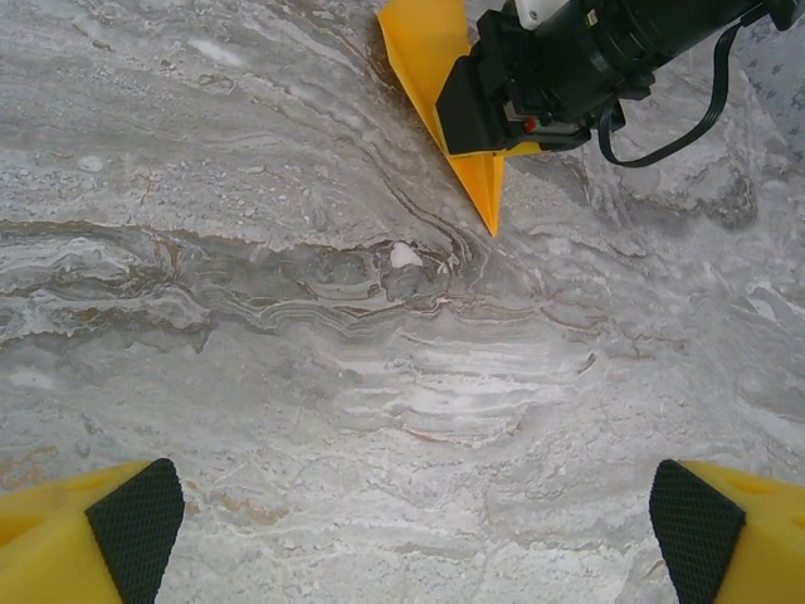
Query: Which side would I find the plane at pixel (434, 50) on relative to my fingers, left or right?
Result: Right.
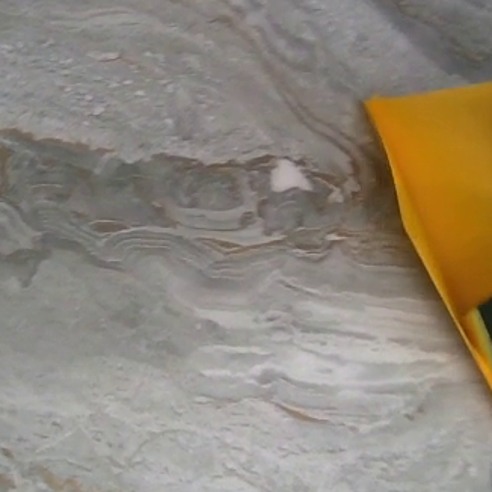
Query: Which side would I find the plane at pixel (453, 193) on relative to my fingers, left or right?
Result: Right.
